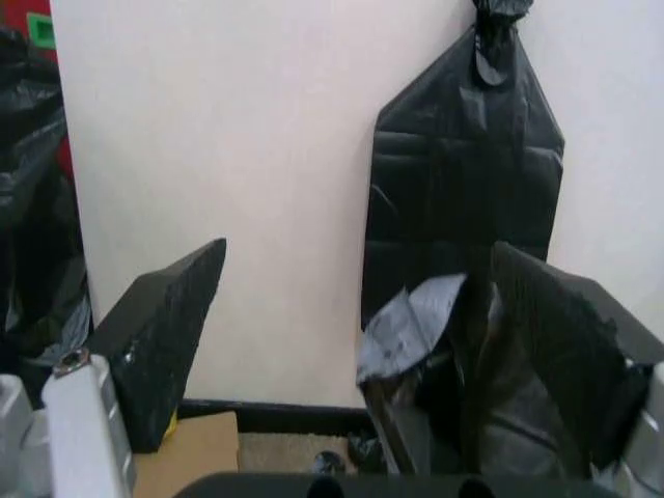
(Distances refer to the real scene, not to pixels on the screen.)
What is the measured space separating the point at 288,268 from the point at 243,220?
9.2cm

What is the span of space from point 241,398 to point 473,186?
19.26 inches

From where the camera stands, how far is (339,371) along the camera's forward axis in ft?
2.028

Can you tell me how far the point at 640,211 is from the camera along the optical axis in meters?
0.543

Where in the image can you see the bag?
(446, 353)

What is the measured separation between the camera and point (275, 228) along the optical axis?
520 mm

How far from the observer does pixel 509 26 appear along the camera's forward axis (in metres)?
0.443

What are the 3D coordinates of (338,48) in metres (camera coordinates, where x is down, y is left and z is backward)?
(-0.206, -0.011, -0.454)

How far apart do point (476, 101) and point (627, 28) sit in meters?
0.223

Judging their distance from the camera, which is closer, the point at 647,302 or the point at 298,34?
the point at 298,34

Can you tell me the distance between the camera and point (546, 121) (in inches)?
19.21

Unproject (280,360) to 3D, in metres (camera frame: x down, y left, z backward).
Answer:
(0.148, 0.089, -0.600)

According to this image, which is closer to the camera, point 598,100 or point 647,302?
point 598,100

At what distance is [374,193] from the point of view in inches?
19.10

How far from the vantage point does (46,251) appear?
43.5 cm

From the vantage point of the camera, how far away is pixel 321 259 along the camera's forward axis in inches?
21.28

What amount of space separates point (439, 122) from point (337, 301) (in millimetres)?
261

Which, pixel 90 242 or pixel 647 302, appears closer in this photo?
pixel 90 242
